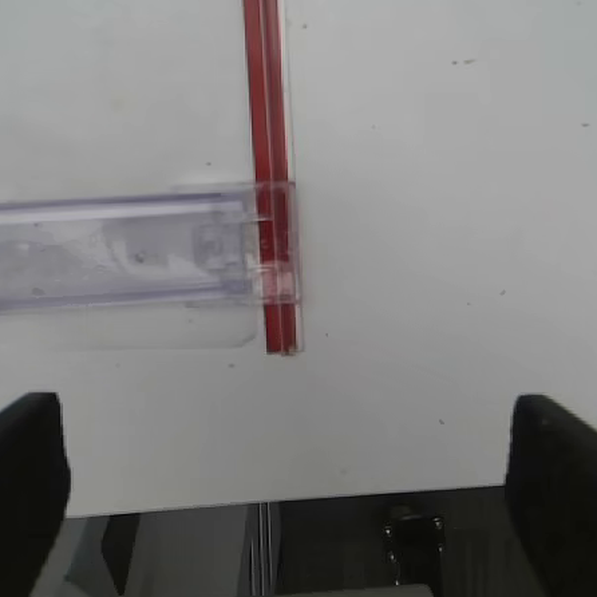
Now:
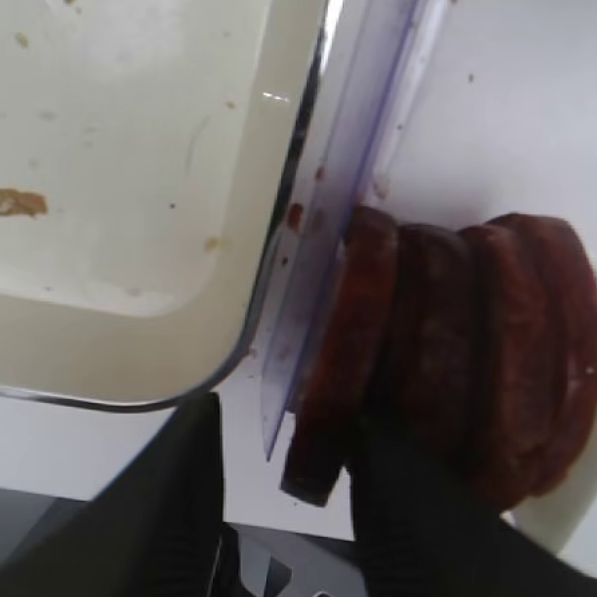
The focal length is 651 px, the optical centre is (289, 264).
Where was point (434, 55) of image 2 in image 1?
out of view
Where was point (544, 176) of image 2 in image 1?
out of view
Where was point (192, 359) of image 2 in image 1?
out of view
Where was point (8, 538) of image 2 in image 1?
out of view
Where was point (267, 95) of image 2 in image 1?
out of view
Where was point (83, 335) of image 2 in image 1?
out of view
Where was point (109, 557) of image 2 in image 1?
on the gripper
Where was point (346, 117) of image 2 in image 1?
out of view
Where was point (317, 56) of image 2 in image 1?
out of view
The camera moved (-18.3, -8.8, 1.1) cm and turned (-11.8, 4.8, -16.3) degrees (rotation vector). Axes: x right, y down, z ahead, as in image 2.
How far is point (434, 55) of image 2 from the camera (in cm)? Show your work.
In image 1: out of view, so can't triangulate
Depth ~ 14.0 cm
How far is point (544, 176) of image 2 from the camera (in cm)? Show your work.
In image 1: out of view, so can't triangulate
Depth ~ 15.5 cm
